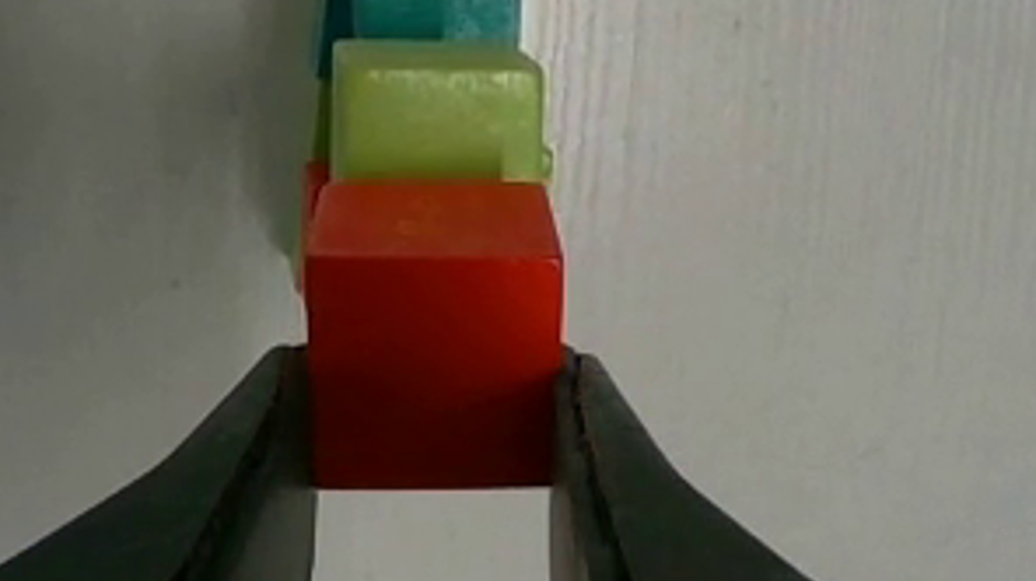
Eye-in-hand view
**How wide is the red cube near (432, 281), for grasping purposes?**
25 mm.

**Please tell me whether the red cube near (432, 281) or the lime-green bottom block near (421, 110) is farther from the camera.**
The lime-green bottom block.

